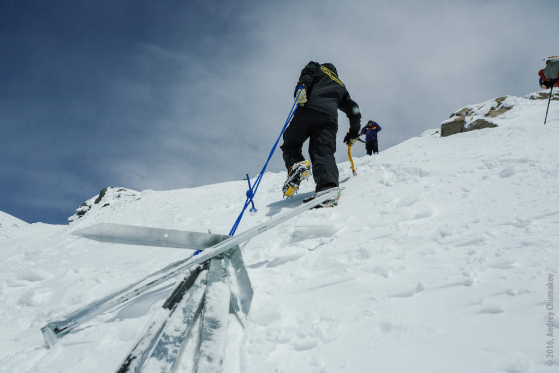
Query: How far back from the lens is the mountaineering boot at column 296, row 177? A rough figure will do.
Result: 3.2 metres
Query: What's the camera's distance to the black snow pants at column 317, row 144? A rough figure will do.
Result: 3.2 metres
Query: What length does the black ski jacket at column 328, row 93 have? A rough figure will do.
Result: 0.9 metres
Query: I want the one farther from the camera, the blue rope at column 261, row 173 or the black ski jacket at column 328, row 93.
Result: the black ski jacket
